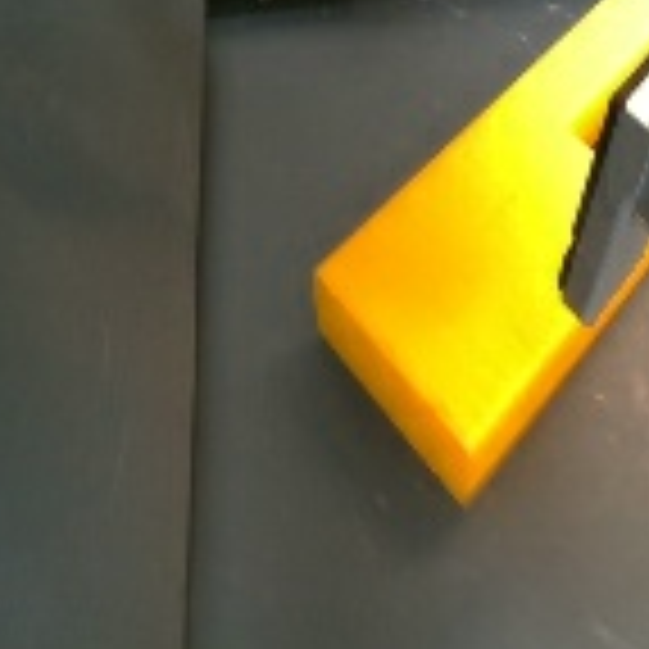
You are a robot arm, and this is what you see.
How much depth separates the surface at (365,279) from the surface at (551,88)? (Unit: inches) Approximately 1 inch
Am I right that the surface at (152,474) is closer to the camera than the surface at (583,102), or not? Yes
Where along the depth axis is the surface at (215,133), counting from the camera? (Unit: inches) Approximately 9 inches
